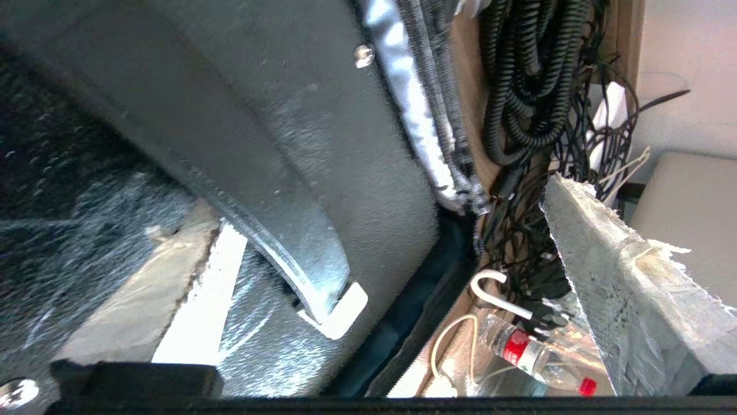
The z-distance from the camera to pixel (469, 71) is 430 millimetres.
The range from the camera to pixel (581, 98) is 600 millimetres.
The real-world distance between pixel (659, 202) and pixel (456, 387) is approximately 569 millimetres.
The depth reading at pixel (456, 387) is 724 millimetres.
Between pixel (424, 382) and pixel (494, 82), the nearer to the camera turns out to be pixel (494, 82).
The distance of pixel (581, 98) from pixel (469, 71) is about 285 millimetres.
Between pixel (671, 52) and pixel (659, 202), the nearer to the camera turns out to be pixel (671, 52).
